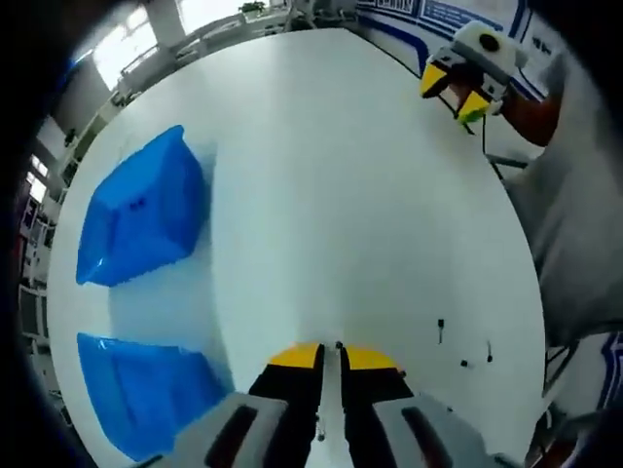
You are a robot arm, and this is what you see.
> Guess how far the surface at x=397, y=374 is from the lens. Measure in mm.
Somewhere near 79mm.
> Which would the camera see as farther away: the surface at x=487, y=321 or the surface at x=311, y=99?
The surface at x=311, y=99, by depth.
> Length of the straight line joining the surface at x=397, y=374 and the surface at x=242, y=180 (mm)?
Around 179mm, point to point.
> Pick the nearer of the surface at x=355, y=290 and the surface at x=480, y=198.
I'd say the surface at x=355, y=290.
> Compute the depth of the surface at x=462, y=366 in camera coordinates. Measure in mm.
Maybe 113mm.
> depth of the surface at x=242, y=180
Measure in mm.
Roughly 160mm.
> If you measured straight from the surface at x=311, y=99 to the surface at x=487, y=321 with a ruler, what would you get (mm)?
I get 290mm.
